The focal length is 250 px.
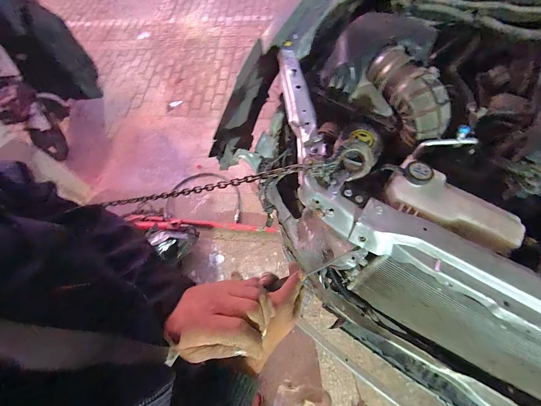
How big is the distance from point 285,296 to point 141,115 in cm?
253.8

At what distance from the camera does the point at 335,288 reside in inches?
30.82

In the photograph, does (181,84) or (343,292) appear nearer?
(343,292)

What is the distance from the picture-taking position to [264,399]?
1.155 m

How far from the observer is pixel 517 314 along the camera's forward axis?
38.0 centimetres

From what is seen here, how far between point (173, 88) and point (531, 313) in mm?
2780

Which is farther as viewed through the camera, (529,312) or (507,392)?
(507,392)

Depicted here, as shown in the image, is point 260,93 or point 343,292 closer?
point 343,292

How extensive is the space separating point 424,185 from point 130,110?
2.670 metres

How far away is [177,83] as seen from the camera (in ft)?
8.304

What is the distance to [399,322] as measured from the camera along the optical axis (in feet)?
2.372

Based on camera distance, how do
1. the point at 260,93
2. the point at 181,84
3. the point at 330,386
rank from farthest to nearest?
the point at 181,84 > the point at 330,386 > the point at 260,93

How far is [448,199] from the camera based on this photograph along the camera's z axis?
459mm

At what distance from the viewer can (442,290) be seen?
0.472 meters

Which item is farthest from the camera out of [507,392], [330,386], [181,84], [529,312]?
[181,84]

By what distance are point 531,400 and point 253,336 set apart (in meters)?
0.817

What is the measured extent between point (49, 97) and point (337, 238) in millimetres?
2596

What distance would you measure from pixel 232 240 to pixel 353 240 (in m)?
1.102

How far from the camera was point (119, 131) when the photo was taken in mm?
2318

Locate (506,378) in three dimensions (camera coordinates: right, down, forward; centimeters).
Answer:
(59.5, 44.1, 64.0)

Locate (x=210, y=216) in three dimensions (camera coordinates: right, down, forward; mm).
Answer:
(-385, 85, 1617)

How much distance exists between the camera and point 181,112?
7.704 feet

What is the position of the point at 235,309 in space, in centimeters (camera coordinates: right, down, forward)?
(-3.9, 11.8, 28.1)
